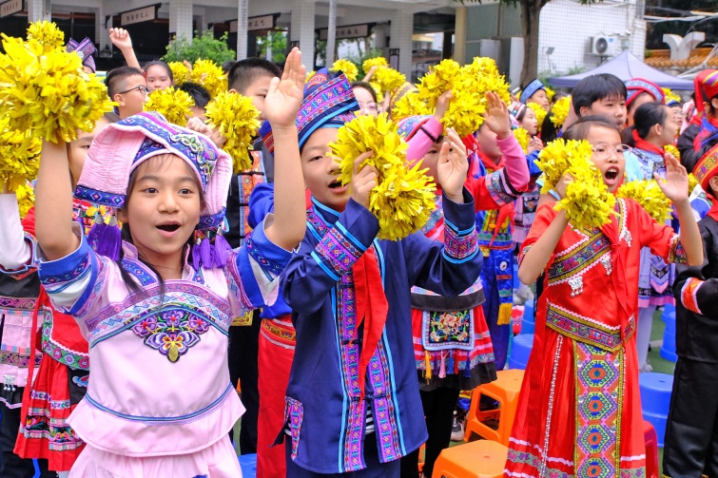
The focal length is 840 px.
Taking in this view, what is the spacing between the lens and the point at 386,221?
6.90 ft

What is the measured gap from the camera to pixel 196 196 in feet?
7.35

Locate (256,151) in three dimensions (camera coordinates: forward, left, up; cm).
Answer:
(428, 53, 45)

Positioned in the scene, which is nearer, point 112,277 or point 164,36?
point 112,277

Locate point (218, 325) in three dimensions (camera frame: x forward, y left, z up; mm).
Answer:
(2342, 394, -241)

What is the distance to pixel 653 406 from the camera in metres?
4.63

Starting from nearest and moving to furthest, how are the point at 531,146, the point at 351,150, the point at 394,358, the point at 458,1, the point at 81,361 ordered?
the point at 351,150 < the point at 394,358 < the point at 81,361 < the point at 531,146 < the point at 458,1

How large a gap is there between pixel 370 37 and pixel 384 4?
160cm

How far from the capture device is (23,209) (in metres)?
3.21

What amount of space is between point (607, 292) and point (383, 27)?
19603mm

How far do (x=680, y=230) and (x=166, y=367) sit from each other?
2.23 meters

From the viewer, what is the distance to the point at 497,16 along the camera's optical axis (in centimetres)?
2146

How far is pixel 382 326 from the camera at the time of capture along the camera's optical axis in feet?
8.21

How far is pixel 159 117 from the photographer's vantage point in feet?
7.47

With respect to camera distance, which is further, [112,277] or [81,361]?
[81,361]

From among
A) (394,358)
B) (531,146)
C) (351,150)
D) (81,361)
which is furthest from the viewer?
(531,146)

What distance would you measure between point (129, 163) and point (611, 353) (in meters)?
2.00

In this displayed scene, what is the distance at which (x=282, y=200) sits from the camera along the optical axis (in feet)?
7.34

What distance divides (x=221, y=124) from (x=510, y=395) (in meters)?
1.95

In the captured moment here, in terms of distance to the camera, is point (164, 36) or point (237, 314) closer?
point (237, 314)

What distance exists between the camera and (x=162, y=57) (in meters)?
19.0

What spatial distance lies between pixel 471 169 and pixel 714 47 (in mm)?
18507

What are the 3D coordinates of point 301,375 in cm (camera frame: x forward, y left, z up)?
(253, 17, -41)
